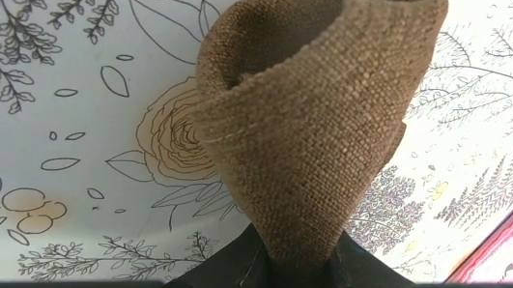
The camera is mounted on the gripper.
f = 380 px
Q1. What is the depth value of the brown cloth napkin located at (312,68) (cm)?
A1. about 7.2 cm

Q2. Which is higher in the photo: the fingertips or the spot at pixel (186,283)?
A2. the fingertips

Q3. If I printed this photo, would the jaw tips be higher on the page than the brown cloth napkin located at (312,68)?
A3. no

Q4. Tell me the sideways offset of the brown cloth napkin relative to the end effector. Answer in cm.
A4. 0.4 cm right

